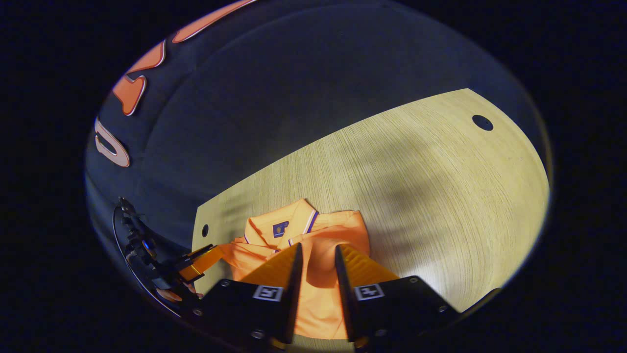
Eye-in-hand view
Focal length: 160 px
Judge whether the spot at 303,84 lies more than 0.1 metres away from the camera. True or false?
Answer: true
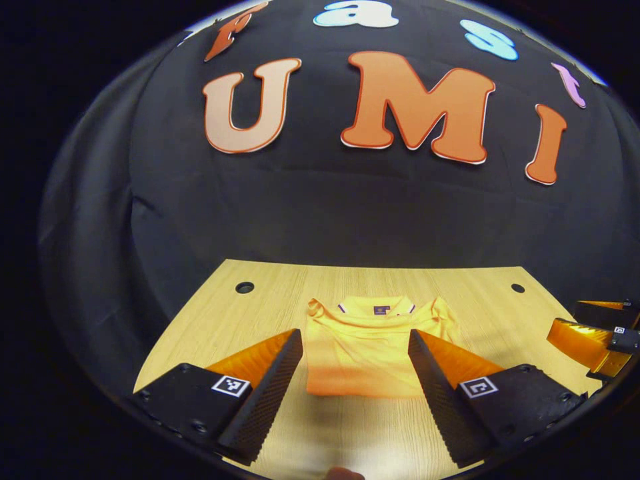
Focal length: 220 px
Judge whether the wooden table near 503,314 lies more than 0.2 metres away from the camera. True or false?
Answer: true
